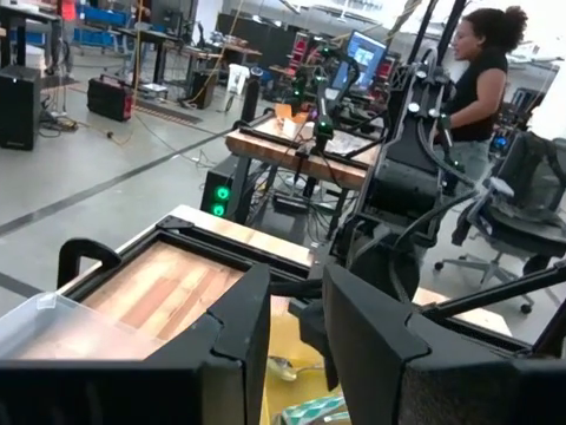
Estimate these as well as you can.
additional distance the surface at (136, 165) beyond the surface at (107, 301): 2.86m
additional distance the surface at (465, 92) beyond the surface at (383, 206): 1.68m
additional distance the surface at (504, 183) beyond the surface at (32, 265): 0.91m
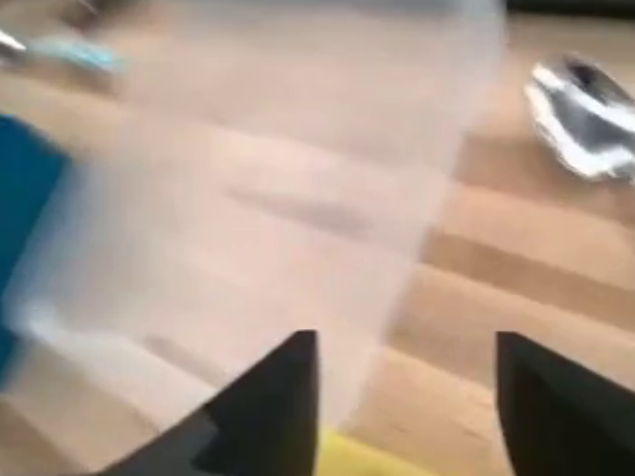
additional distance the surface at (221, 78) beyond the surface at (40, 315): 0.07m
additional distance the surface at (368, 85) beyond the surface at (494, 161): 0.05m
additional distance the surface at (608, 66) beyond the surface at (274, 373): 0.18m
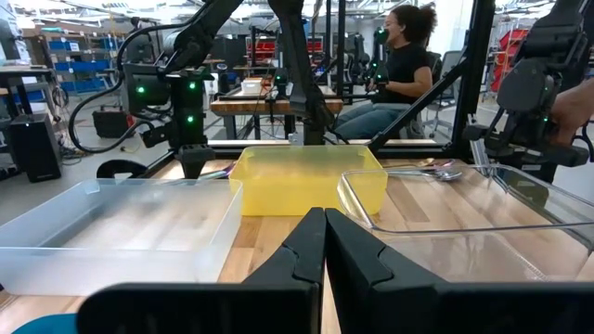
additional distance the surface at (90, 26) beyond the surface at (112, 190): 3.94m
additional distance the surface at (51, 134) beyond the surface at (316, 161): 2.25m
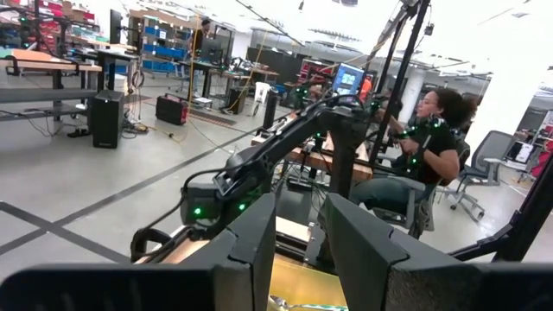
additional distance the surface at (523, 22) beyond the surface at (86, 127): 0.58m
